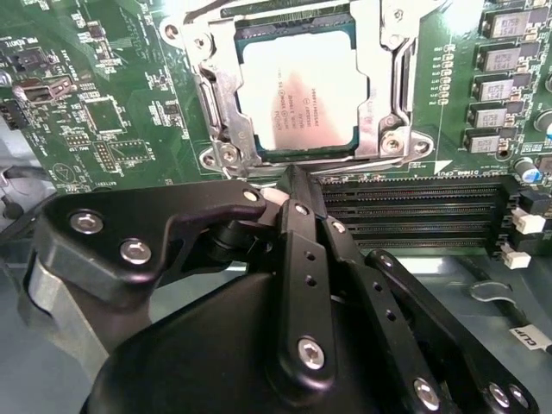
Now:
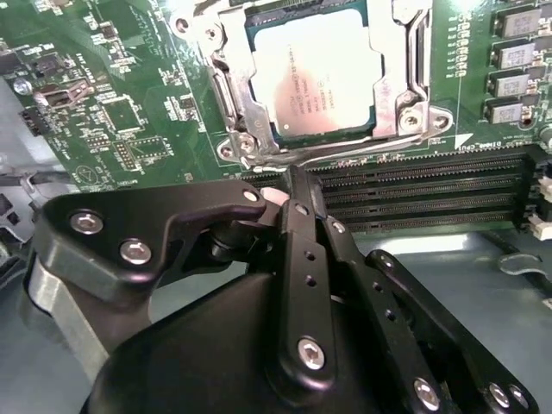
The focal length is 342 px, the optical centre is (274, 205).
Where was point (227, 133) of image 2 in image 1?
[210, 142]
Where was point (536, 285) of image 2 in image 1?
[505, 313]
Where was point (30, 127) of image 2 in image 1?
[7, 120]
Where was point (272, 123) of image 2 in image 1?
[256, 136]
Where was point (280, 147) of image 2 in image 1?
[263, 159]
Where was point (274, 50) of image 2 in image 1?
[262, 64]
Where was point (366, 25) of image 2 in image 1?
[354, 48]
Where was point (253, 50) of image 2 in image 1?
[241, 62]
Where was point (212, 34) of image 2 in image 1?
[201, 43]
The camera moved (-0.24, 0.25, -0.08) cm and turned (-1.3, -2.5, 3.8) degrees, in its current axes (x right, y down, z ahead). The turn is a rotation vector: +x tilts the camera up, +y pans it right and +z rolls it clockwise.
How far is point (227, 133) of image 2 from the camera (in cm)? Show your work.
In image 1: (210, 142)
Lens distortion: small
Corrected for the turn = (210, 142) rotated by (1.3, 2.5, -3.8) degrees = (221, 138)
Disparity in x = 221 - 227 = -6 px, too small to triangulate
Depth: about 16.1 cm
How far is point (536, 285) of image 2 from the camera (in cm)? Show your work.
In image 1: (505, 313)
Lens distortion: small
Corrected for the turn = (505, 313) rotated by (1.3, 2.5, -3.8) degrees = (532, 291)
Disparity in y = 291 - 285 = 6 px, too small to triangulate
Depth: about 14.8 cm
